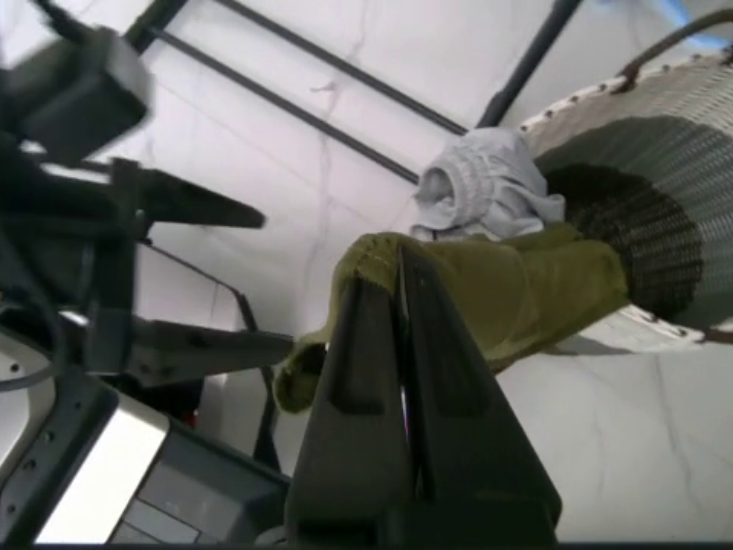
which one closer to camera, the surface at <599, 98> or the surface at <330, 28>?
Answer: the surface at <599, 98>
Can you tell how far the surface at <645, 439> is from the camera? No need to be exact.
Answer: 94 centimetres
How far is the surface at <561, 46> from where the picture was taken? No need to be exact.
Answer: 112 centimetres
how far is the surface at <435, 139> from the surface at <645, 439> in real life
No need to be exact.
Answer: 71 centimetres
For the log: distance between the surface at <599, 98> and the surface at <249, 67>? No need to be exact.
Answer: 74 centimetres
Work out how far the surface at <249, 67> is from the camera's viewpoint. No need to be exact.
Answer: 104 centimetres
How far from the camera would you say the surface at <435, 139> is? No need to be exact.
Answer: 104 centimetres
